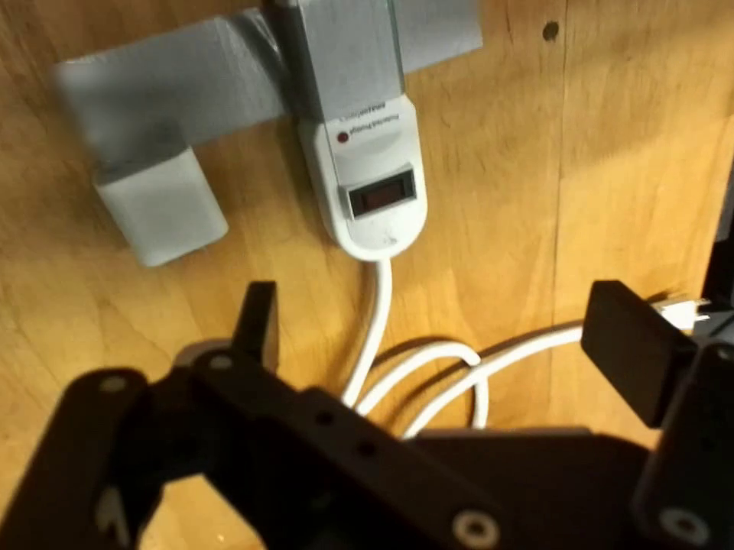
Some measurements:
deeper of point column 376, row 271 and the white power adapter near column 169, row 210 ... Point column 376, row 271
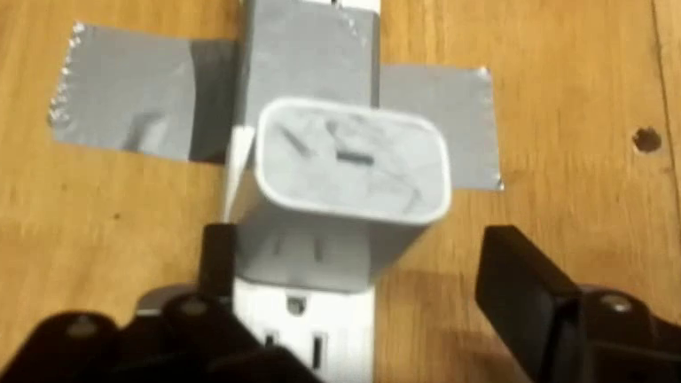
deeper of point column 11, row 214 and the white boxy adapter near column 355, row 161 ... Point column 11, row 214
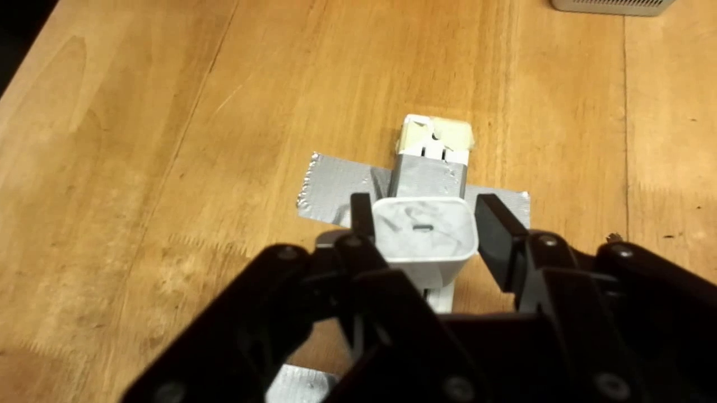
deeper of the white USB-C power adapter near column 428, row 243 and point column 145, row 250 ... Point column 145, row 250
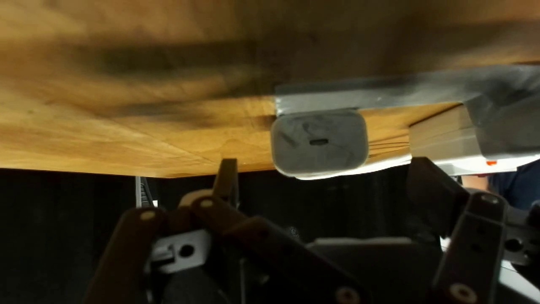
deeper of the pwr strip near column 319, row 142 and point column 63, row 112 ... The pwr strip near column 319, row 142
